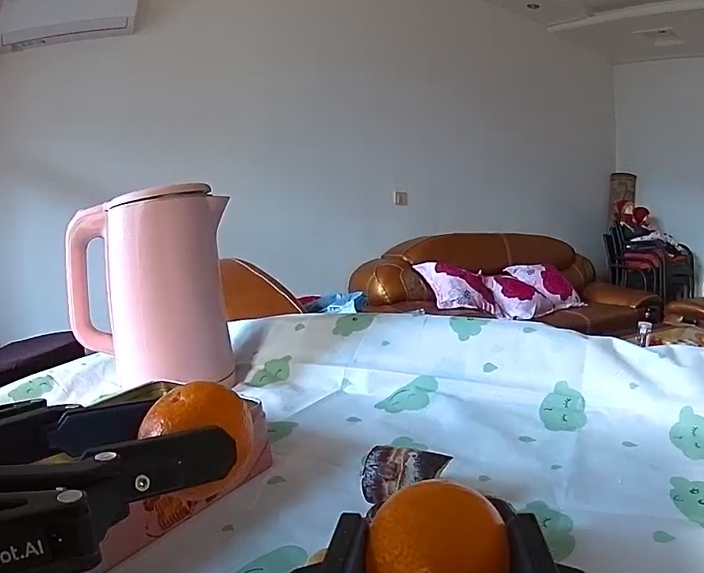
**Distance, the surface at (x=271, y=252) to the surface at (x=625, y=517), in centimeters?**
~266.4 centimeters

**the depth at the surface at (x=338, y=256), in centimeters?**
~299.6 centimeters

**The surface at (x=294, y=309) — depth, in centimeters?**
~151.8 centimeters

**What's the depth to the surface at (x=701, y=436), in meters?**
~0.318 meters

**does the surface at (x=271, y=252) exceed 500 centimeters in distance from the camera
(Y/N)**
N

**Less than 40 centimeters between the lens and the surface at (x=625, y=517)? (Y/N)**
Y

